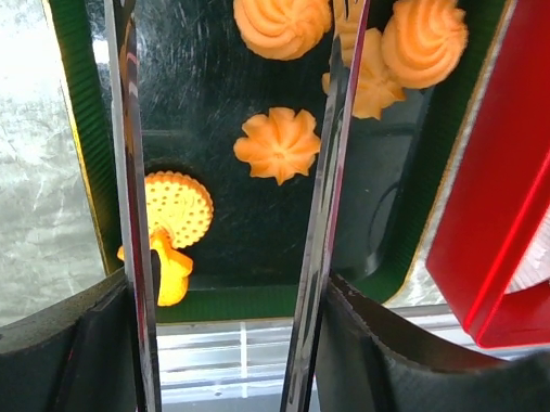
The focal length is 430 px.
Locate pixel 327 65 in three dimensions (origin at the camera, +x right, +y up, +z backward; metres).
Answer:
(0.024, 0.066, -0.201)

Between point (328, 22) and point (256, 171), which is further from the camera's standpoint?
point (256, 171)

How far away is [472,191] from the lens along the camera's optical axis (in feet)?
0.796

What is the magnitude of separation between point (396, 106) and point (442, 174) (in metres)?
0.043

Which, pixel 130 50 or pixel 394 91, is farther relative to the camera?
pixel 394 91

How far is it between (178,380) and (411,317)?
0.635 ft

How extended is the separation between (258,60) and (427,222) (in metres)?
0.130

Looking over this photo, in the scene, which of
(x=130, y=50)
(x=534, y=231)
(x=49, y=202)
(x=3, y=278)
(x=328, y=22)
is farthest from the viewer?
(x=3, y=278)

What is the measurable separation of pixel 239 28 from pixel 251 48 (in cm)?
1.0

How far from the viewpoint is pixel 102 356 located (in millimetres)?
91

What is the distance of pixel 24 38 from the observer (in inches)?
6.95

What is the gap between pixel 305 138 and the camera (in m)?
0.213

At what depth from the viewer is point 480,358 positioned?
2.72 inches

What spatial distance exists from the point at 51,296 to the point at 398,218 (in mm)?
228

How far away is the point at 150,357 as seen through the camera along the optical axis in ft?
0.409

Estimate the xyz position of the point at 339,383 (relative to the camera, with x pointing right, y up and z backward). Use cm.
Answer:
(1.5, -4.1, -9.7)

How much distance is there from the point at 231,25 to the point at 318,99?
0.054 metres

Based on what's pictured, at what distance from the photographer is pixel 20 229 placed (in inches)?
9.18

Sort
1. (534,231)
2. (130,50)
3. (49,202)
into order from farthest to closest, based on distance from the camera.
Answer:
1. (49,202)
2. (534,231)
3. (130,50)

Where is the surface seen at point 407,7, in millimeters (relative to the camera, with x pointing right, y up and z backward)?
(54, 81, -177)

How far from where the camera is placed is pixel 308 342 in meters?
0.120

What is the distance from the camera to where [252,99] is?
0.675ft
